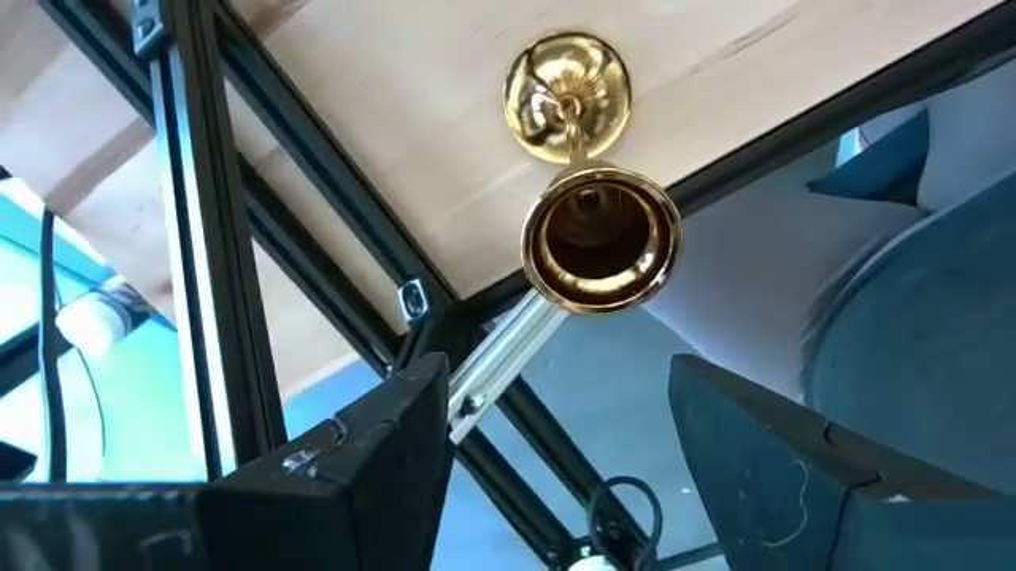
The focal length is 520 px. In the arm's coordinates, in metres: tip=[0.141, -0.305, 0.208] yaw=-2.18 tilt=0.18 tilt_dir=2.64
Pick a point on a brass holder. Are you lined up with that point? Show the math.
Brass holder: at (600, 232)
Spot straight below the gripper: (524, 143)
Error right in the image ≈ 0.011 m
Error up in the image ≈ 0.023 m (as if seen from straight overhead; perspective puts the point's pixel below the landing spot)
Image right, in the arm's axes = (cos(yaw), sin(yaw)) = (cos(-2.18), sin(-2.18)) = (-0.572, -0.820)
Image up, in the arm's axes = (-sin(yaw), cos(yaw)) = (0.820, -0.572)
Move = error right × image right + error up × image up = 0.011 × (-0.572, -0.820) + 0.023 × (0.820, -0.572) = (0.013, -0.022) m
Goal = tip + move = (0.141, -0.305) + (0.013, -0.022) = (0.154, -0.327) m
Length of the move = √(0.013² + (-0.022)²) = 0.026 m
Lined up (within 0.02 m)? 0.026 ≥ 0.02, so no
